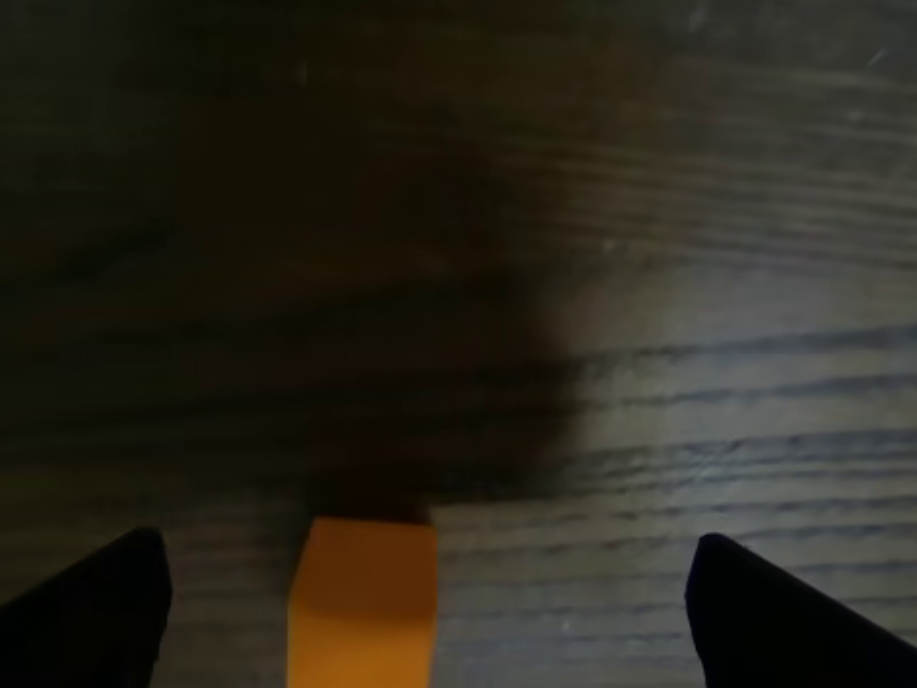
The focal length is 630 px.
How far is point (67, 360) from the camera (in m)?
0.126
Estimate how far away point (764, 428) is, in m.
0.129
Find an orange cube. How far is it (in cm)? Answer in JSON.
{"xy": [366, 601], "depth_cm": 10.8}
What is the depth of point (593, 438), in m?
0.130
